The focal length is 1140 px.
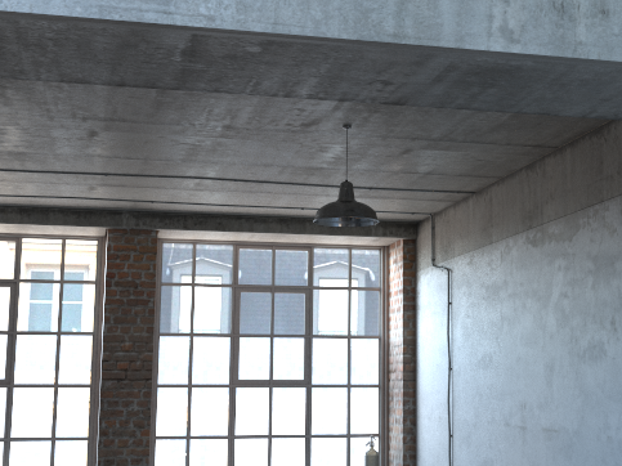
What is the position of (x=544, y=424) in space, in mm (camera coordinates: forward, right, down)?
(9589, 1970, 1617)

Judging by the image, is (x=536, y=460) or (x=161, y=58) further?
(x=536, y=460)

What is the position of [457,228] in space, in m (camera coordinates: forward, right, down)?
(12.13, 1.57, -0.05)

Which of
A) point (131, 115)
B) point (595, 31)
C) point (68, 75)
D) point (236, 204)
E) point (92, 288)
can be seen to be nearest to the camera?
point (595, 31)

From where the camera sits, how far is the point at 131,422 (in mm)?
12889

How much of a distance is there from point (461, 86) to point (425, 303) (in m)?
7.55

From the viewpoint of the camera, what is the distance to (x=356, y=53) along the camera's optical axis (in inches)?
210

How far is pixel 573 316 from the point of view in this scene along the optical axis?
905 centimetres

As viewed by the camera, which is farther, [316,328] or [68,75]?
[316,328]

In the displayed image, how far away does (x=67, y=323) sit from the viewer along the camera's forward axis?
13.7m

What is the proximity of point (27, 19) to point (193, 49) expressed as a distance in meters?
0.76

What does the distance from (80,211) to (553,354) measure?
19.5 ft

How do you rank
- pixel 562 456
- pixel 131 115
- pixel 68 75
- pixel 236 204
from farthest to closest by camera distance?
pixel 236 204, pixel 562 456, pixel 131 115, pixel 68 75

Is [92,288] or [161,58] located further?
[92,288]

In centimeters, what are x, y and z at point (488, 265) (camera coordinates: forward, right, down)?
(1111, 174, 32)

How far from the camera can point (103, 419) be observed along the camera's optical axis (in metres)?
12.8

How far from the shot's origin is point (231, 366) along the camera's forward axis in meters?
13.9

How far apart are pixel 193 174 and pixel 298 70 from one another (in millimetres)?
5349

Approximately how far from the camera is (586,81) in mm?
5728

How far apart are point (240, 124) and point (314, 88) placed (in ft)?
9.59

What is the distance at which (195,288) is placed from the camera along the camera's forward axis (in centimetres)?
1399

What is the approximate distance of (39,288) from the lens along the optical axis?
13666 mm

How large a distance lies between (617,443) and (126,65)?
4.69 metres
